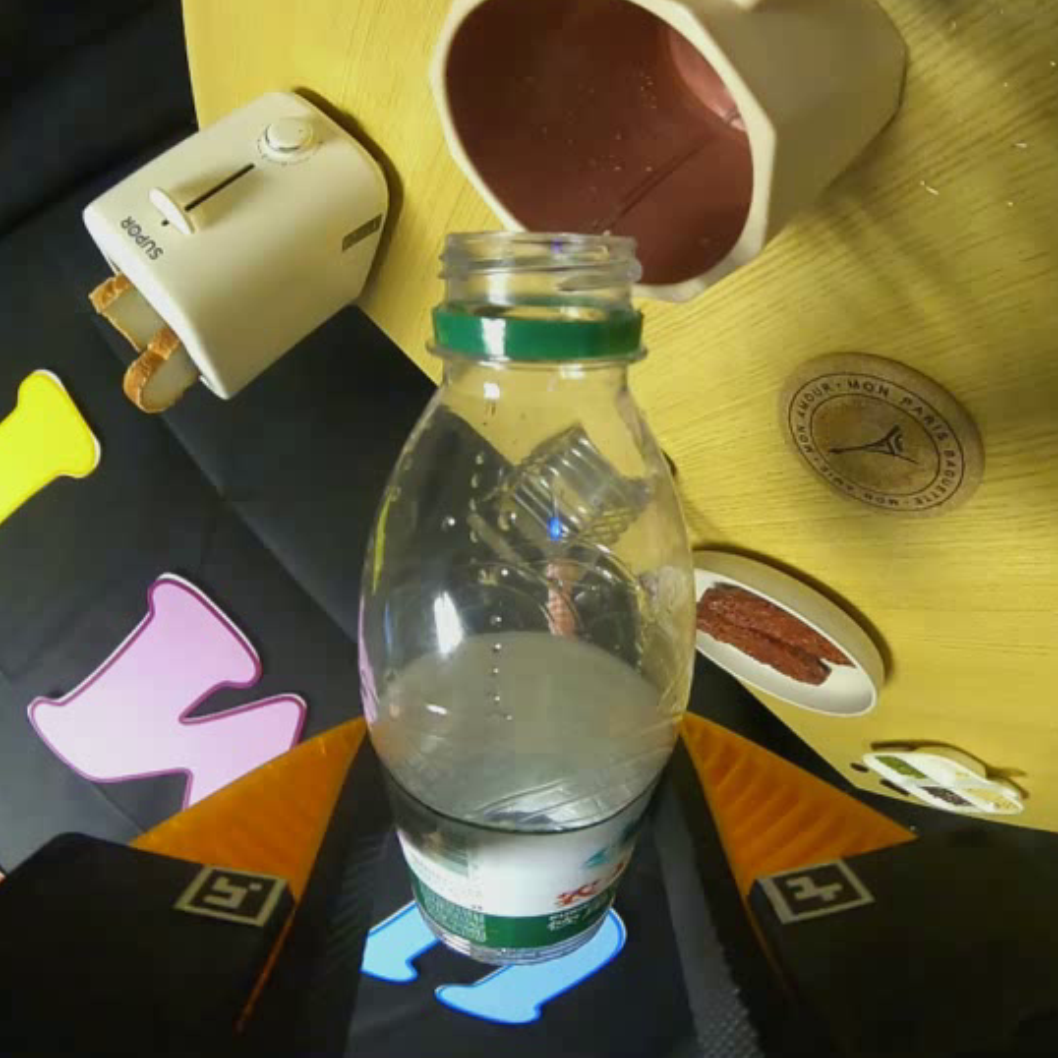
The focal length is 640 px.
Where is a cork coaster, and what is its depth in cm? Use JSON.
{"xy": [878, 421], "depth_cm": 26.6}
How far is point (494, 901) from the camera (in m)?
0.105
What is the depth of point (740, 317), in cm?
28.5
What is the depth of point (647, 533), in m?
0.096
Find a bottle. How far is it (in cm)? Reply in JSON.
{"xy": [528, 602], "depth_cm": 9.0}
